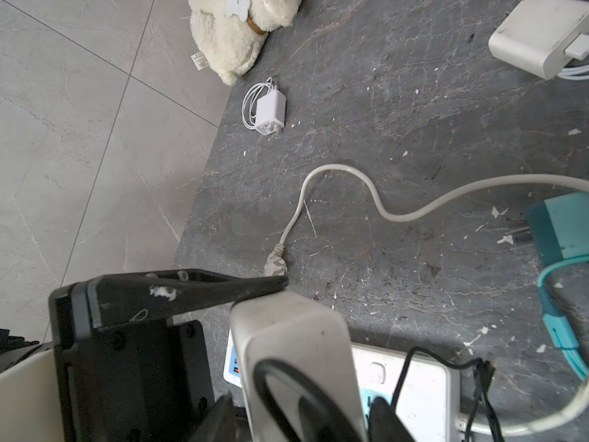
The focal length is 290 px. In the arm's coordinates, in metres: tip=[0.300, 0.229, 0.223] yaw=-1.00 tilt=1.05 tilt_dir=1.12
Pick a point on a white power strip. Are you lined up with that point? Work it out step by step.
White power strip: at (429, 402)
Spot straight below the gripper: (298, 408)
Offset right in the picture ≈ -0.025 m (measured parallel to the ground, though from here the point appears right of the landing spot)
Offset up in the picture ≈ -0.016 m (measured parallel to the ground, though from here the point appears above the landing spot)
Picture right, in the arm's axes = (cos(yaw), sin(yaw)) = (cos(-1.00), sin(-1.00)) = (0.540, -0.841)
Picture up, in the arm's axes = (-sin(yaw), cos(yaw)) = (0.841, 0.540)
Move = offset right * picture right + offset up * picture up = -0.025 * (0.540, -0.841) + (-0.016) * (0.841, 0.540) = (-0.027, 0.012) m
New position = tip + move = (0.300, 0.229) + (-0.027, 0.012) = (0.273, 0.241) m
Distance to move = sqrt((-0.027)^2 + 0.012^2) = 0.030 m
Lined up (within 0.02 m)? 0.030 >= 0.02, so no
